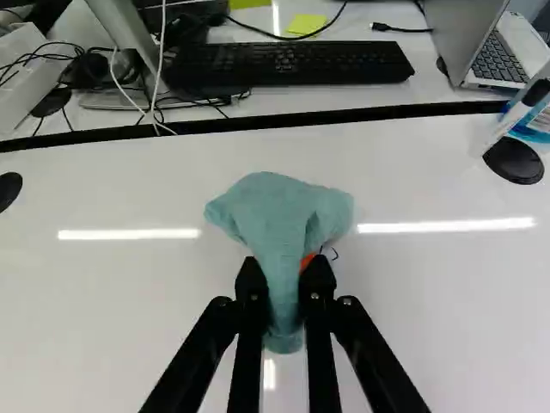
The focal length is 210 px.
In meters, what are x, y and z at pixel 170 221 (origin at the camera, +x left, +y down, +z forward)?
(0.156, 0.009, 0.285)

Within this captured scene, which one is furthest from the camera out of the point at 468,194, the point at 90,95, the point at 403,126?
the point at 90,95

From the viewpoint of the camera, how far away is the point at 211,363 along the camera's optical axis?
0.11 meters

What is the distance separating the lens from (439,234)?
25.8cm

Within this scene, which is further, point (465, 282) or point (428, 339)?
point (465, 282)

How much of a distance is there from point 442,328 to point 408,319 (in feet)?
0.11

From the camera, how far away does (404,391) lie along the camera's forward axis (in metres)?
0.08

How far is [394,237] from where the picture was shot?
26.0cm

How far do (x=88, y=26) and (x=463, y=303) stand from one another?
0.83m

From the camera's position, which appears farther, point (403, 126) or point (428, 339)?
point (403, 126)

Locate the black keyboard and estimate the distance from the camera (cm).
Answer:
(288, 65), 35.9 cm

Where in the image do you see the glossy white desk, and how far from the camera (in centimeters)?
[464, 301], 22.5 centimeters

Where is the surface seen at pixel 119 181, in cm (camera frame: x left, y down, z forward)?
(25.6, -5.2, 31.9)

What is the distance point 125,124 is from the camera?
1.206ft

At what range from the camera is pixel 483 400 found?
186 millimetres

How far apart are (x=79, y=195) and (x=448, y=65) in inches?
26.36

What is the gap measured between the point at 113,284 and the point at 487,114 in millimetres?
619

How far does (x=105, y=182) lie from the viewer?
12.60 inches

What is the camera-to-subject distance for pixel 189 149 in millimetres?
340
